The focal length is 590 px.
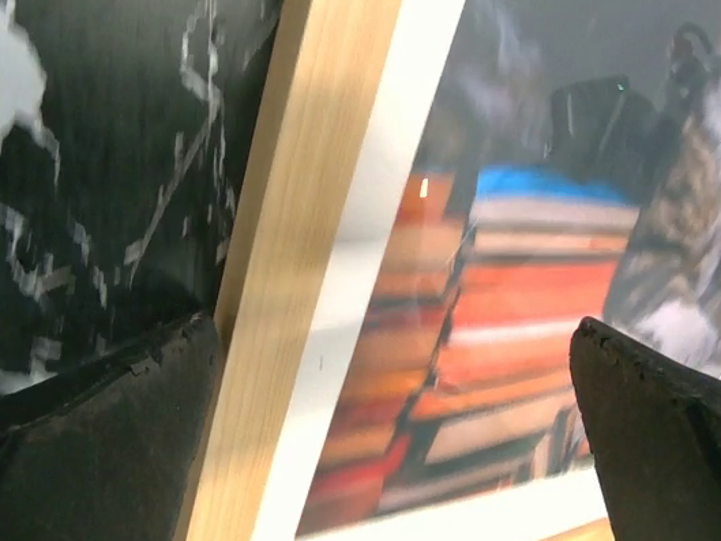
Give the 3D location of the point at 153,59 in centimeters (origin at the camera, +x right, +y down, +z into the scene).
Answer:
(-4.4, -4.5, 12.8)

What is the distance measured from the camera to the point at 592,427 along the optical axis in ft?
0.433

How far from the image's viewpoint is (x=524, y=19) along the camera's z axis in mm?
155

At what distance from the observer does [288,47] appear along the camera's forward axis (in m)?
0.132

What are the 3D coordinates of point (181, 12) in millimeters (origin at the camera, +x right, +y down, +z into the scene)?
(-38, -55, 126)

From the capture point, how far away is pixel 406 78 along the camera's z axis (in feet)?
0.480

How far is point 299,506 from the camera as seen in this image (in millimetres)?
202

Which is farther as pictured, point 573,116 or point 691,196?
point 691,196

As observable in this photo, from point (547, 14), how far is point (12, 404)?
6.01 inches

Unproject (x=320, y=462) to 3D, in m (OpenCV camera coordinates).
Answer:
(-0.013, 0.063, 0.197)

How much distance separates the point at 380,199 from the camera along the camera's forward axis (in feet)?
0.520

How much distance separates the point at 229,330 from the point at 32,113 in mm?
66

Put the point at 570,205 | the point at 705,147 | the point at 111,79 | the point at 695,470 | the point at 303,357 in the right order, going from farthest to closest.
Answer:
the point at 705,147
the point at 570,205
the point at 303,357
the point at 111,79
the point at 695,470

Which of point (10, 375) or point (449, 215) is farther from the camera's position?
point (449, 215)

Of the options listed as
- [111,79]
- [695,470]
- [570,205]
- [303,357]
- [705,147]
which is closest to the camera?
[695,470]

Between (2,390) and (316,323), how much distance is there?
7.8cm

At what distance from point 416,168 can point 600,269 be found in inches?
4.06

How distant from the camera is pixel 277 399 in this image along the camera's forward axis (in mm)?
173

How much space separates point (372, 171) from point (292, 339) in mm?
52

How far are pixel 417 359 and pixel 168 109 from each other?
0.360 feet

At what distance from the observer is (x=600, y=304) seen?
23.3cm

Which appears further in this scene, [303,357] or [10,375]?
[303,357]

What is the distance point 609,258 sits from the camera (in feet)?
0.726
